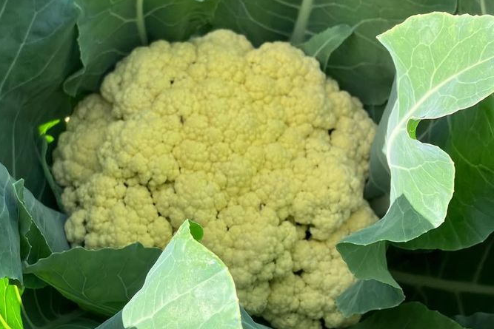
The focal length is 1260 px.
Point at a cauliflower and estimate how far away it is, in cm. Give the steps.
Pixel: (227, 169)
Edges: (87, 98), (351, 231)
Apparent span = √((351 − 87)² + (231 − 98)²) = 296 px
True span ≈ 15.3 cm
Depth = focal length × true span / apparent span = 1260 × 15.3 / 296 = 65.1 cm
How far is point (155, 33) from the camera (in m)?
0.684
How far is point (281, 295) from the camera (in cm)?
64.8
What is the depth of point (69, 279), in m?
0.581
